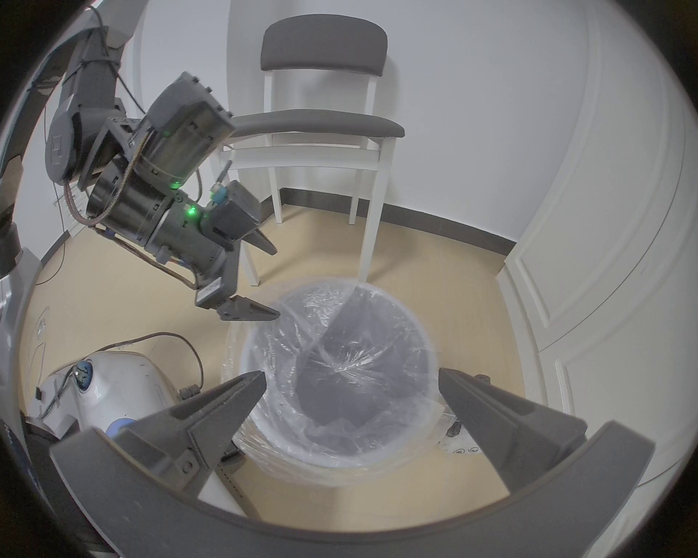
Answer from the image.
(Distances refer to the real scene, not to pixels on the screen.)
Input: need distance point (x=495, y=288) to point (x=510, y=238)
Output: 337 millimeters
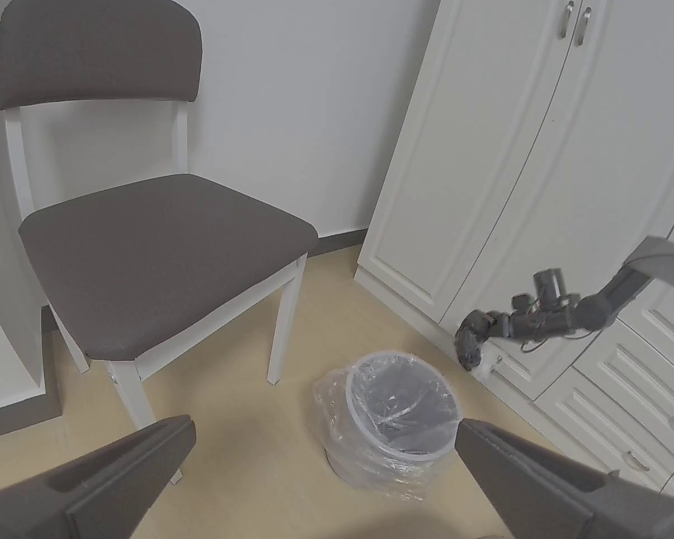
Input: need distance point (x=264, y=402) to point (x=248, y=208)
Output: 462 millimeters
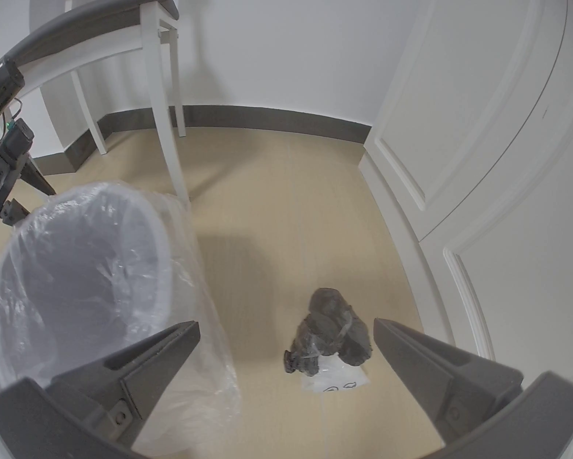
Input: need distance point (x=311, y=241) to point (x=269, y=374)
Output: 289 millimeters
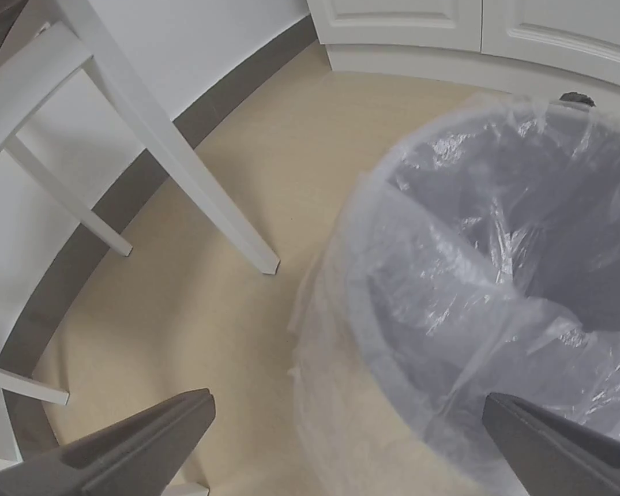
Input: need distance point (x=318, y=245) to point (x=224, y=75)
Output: 601 millimeters
